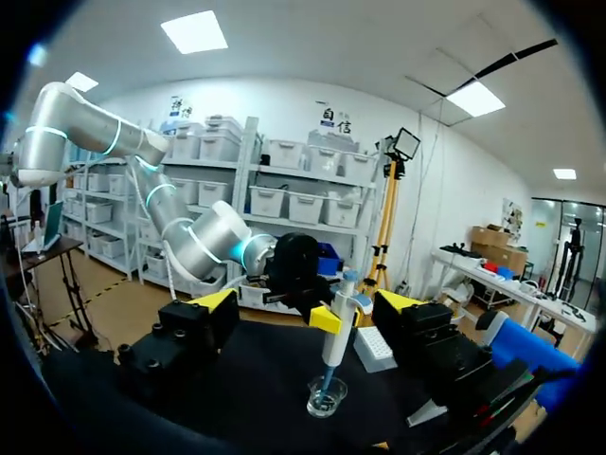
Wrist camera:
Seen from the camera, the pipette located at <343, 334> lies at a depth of 21.0 centimetres.
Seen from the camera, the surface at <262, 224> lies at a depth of 217.9 centimetres.
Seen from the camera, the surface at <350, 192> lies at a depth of 149.4 centimetres.
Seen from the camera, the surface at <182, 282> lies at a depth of 163.7 centimetres.
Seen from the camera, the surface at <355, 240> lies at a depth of 215.6 centimetres.
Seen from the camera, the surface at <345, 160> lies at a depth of 168.8 centimetres.
